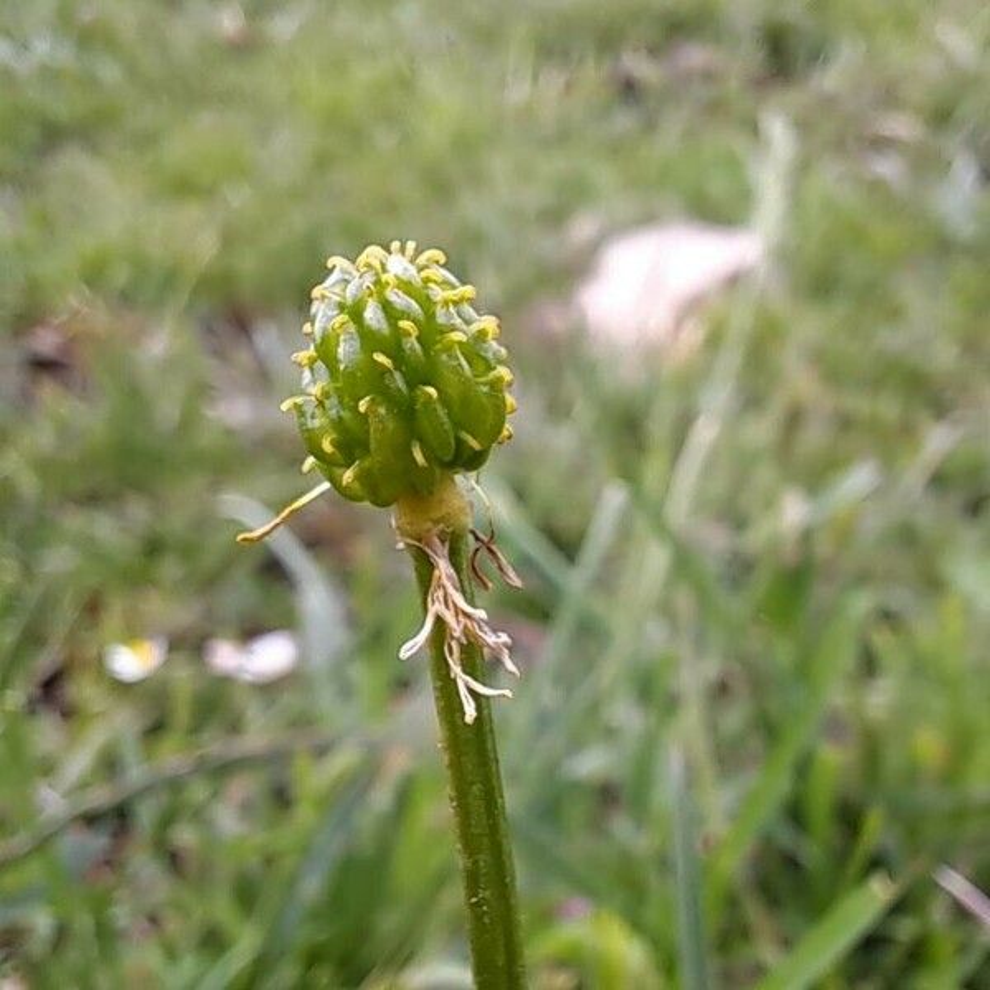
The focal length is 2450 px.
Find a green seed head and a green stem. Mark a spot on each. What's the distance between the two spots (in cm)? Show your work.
Green seed head: at (400, 377), depth ≈ 9.1 cm
Green stem: at (477, 806), depth ≈ 9.5 cm
Gap in the image plane ≈ 1.7 cm
Depth gap = 9.5 − 9.1 = 0.4 cm
Distance = √(gap in the image plane² + depth gap²) = √(1.7² + 0.4²) = 1.7 cm
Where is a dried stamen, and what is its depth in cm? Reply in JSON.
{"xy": [457, 627], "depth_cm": 9.1}
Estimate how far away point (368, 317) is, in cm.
9.2
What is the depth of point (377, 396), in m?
0.091
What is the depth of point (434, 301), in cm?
9.3
